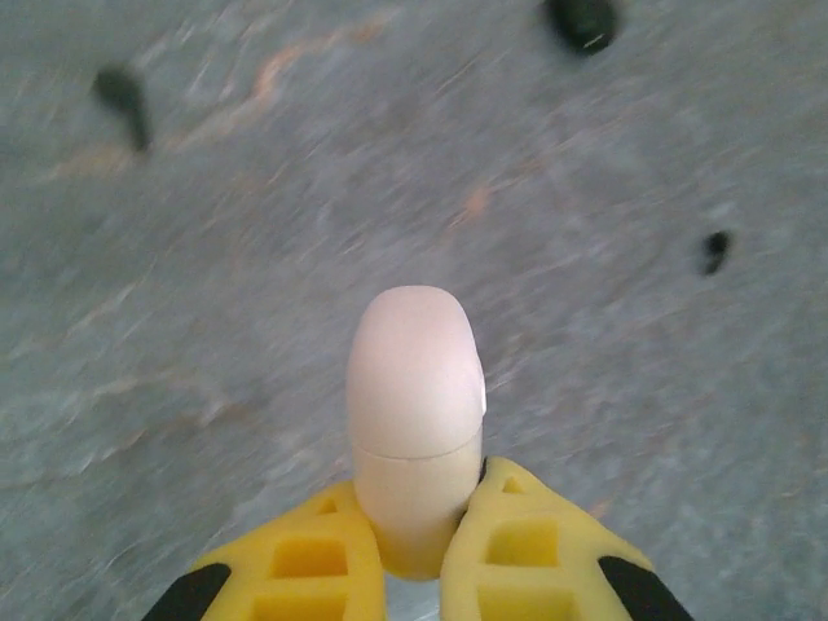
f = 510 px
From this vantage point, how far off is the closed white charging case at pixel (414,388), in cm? That's 7 centimeters.
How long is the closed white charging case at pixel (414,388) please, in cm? I'd guess 5 centimeters.
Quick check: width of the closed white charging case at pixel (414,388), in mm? Somewhere near 19 millimeters.
